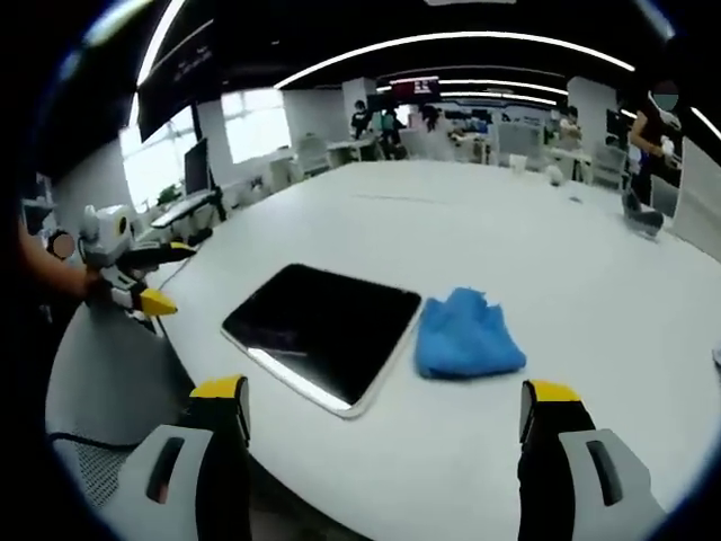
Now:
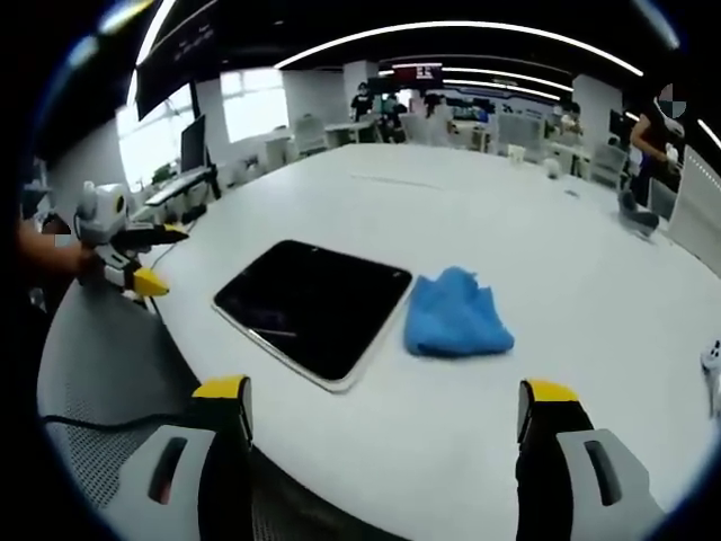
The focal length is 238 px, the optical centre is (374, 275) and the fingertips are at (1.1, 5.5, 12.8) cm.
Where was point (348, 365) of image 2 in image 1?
[360, 391]
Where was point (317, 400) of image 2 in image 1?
[328, 425]
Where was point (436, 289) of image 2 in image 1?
[445, 310]
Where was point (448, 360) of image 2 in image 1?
[460, 381]
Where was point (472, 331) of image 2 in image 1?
[483, 352]
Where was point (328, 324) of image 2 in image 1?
[338, 348]
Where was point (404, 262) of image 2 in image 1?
[412, 281]
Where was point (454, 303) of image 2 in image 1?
[464, 324]
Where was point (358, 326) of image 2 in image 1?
[369, 350]
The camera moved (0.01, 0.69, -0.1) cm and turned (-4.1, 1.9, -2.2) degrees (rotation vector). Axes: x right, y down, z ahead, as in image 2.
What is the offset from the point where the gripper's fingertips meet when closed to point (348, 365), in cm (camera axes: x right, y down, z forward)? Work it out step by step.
Match in image 1: (360, 391)
Lens distortion: small
Corrected for the turn = (360, 391) rotated by (4.1, -1.9, 2.2) degrees = (349, 370)
Parallax in y = 370 − 365 = 5 px, too small to triangulate
Estimated depth ≈ 19.0 cm
Right of the camera ≈ -2.2 cm
Down from the camera ≈ 7.6 cm
Offset = (right, down, depth) − fingertips = (-2.2, 7.6, 19.0) − (1.1, 5.5, 12.8) = (-3.3, 2.1, 6.2) cm
Would closing now pinch that exact spot? no
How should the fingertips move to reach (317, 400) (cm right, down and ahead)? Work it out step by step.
Match in image 1: (328, 425)
Lens distortion: too large to triangulate
Estimated depth ≈ 17.1 cm
Right of the camera ≈ -4.7 cm
Down from the camera ≈ 10.2 cm
Offset = (right, down, depth) − fingertips = (-4.7, 10.2, 17.1) − (1.1, 5.5, 12.8) = (-5.8, 4.7, 4.3) cm
Would closing now pinch that exact spot? no
